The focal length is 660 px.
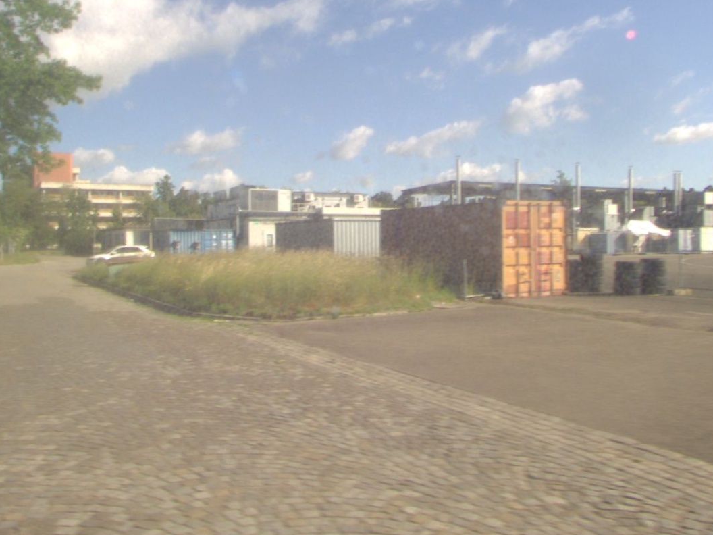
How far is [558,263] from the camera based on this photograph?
62.6 feet

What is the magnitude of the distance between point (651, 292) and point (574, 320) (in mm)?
6729

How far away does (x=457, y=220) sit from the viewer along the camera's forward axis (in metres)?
19.6

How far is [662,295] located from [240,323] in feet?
39.1

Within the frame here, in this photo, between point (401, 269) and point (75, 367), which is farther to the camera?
point (401, 269)

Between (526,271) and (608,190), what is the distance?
193 ft

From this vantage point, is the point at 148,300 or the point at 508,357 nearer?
the point at 508,357

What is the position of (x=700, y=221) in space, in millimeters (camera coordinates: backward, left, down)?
(-76336, -38121, -5027)

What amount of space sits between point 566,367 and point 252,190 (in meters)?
42.5

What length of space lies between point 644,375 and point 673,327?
5.17m

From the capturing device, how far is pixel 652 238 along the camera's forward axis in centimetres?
7282

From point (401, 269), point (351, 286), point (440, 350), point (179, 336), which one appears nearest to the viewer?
point (440, 350)

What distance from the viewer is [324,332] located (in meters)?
12.3

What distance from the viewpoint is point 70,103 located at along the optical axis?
2353 centimetres

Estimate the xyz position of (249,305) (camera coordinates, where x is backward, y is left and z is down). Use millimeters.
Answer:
(-15284, 2497, 842)

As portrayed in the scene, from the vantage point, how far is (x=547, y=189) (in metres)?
68.3

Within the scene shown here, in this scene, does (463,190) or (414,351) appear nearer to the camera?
(414,351)

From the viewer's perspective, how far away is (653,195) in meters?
81.1

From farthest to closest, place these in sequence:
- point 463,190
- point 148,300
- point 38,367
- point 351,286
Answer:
point 463,190 → point 148,300 → point 351,286 → point 38,367

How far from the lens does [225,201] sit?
56058mm

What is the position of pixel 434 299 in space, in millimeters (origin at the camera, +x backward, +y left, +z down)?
(-17033, -1952, 767)

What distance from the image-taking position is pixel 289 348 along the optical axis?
1054 centimetres

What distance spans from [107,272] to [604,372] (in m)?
26.2
